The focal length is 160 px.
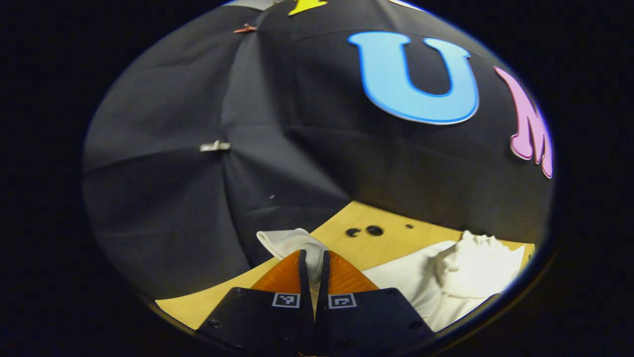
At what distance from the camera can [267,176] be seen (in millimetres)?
562

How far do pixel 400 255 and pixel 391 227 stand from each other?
0.127 metres

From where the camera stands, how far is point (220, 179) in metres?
0.503

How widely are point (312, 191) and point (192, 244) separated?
548 mm

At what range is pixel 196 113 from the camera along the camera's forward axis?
391mm

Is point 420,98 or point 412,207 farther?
point 412,207

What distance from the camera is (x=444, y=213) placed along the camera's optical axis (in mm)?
352

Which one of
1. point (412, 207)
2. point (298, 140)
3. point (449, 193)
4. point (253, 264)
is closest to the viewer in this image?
point (449, 193)

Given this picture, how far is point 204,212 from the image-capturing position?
0.468 meters

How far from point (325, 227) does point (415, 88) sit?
0.481m

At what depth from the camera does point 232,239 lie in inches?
21.02

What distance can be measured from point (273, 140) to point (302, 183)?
208 mm

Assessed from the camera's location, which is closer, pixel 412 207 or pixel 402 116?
pixel 402 116

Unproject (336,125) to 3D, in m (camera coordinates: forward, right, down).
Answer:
(0.420, 0.055, -0.182)

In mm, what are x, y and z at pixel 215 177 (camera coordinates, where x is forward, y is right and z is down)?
(490, -366, -19)

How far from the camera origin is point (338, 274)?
0.093m

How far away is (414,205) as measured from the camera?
0.415 metres

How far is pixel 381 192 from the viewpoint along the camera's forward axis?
18.49 inches

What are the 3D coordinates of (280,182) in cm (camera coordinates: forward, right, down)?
(57.4, -13.4, 0.2)

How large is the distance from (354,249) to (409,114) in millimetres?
385

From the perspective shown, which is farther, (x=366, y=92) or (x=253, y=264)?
(x=253, y=264)

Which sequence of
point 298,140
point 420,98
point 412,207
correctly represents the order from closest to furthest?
1. point 420,98
2. point 412,207
3. point 298,140

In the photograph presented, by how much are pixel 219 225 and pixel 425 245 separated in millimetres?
698
